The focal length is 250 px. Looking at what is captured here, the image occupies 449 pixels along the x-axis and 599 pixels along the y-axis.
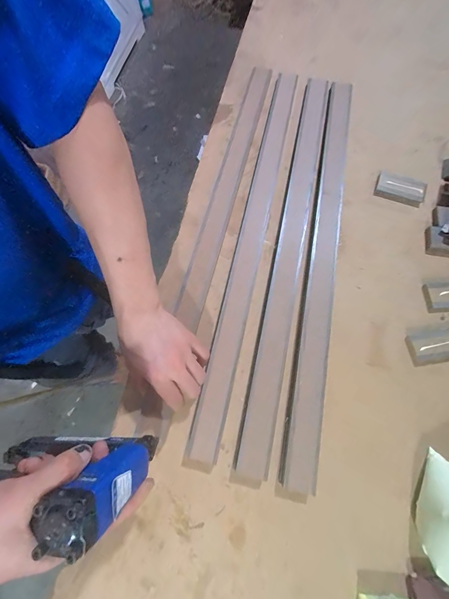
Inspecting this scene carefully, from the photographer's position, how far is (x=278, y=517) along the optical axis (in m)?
0.32

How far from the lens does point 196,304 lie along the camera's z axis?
1.261ft

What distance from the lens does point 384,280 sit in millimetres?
404

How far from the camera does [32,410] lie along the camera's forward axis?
102.8cm

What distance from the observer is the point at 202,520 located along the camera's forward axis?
32.0 cm

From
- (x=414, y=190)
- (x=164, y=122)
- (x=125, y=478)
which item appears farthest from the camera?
(x=164, y=122)

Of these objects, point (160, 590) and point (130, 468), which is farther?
point (160, 590)

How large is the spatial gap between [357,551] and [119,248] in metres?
0.46

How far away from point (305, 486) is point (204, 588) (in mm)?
168

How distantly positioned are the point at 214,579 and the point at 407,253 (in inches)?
20.82

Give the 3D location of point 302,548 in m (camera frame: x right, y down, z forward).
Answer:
(0.097, 0.308, 0.312)

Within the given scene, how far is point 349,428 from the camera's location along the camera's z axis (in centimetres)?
34.9

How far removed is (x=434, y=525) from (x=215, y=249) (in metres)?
0.44

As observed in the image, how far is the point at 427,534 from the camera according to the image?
28.9 cm

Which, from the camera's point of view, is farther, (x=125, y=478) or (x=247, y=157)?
(x=247, y=157)

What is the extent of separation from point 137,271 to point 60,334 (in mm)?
292

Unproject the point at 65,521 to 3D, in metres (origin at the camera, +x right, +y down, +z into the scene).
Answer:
(-0.111, 0.155, 0.176)

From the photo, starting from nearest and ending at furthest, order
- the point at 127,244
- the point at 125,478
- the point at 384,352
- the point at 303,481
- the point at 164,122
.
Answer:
1. the point at 125,478
2. the point at 127,244
3. the point at 303,481
4. the point at 384,352
5. the point at 164,122

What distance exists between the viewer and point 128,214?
269 millimetres

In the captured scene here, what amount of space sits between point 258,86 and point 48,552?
0.71 metres

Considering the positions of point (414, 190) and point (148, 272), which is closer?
point (148, 272)

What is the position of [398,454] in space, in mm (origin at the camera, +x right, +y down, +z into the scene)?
(235, 209, 339)

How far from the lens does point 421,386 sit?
1.182 ft
